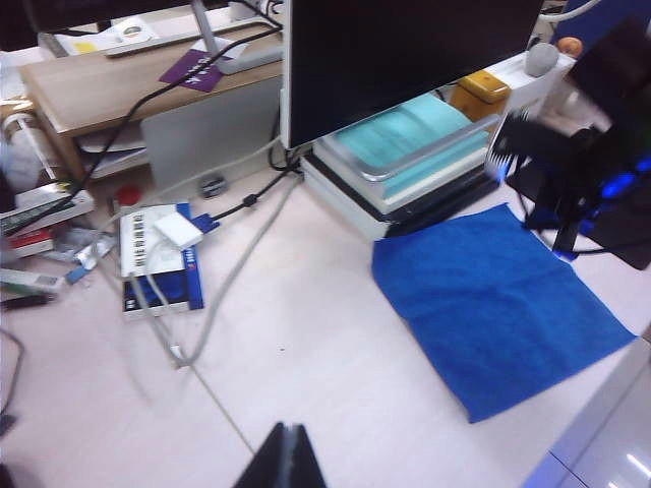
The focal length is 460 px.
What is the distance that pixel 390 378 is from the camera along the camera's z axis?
577 millimetres

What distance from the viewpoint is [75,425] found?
50.3 cm

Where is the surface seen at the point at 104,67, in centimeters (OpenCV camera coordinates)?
(-36.8, -28.5, 74.3)

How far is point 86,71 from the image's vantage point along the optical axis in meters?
0.73

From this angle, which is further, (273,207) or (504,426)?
(273,207)

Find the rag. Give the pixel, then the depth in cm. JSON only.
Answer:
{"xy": [498, 305], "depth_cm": 67.1}

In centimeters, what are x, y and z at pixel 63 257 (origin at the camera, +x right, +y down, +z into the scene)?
(-37.2, 1.7, 63.9)

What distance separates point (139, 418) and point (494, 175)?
0.67m

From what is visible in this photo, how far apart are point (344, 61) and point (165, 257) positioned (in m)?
0.35

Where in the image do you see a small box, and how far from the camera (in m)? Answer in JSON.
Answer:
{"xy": [158, 259], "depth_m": 0.636}

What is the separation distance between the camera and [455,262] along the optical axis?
0.72 metres

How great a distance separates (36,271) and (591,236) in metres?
0.85

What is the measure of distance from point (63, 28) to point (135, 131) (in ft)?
0.52

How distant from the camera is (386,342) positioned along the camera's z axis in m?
0.61

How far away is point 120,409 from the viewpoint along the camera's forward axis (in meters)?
0.52

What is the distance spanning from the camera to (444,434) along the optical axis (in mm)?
537

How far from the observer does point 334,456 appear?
0.51 meters

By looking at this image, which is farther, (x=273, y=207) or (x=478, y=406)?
(x=273, y=207)
